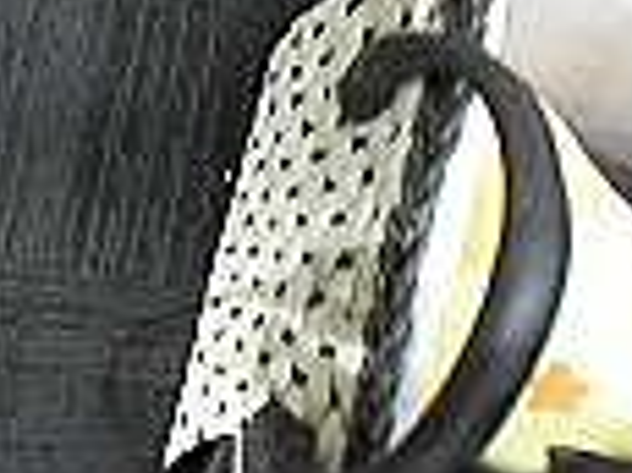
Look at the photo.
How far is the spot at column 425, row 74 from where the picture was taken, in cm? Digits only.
15
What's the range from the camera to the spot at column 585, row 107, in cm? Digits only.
28
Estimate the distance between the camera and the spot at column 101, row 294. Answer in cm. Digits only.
26
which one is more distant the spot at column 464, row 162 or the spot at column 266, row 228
spot at column 266, row 228
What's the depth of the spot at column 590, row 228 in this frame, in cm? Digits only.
21
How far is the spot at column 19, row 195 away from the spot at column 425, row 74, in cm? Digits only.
20
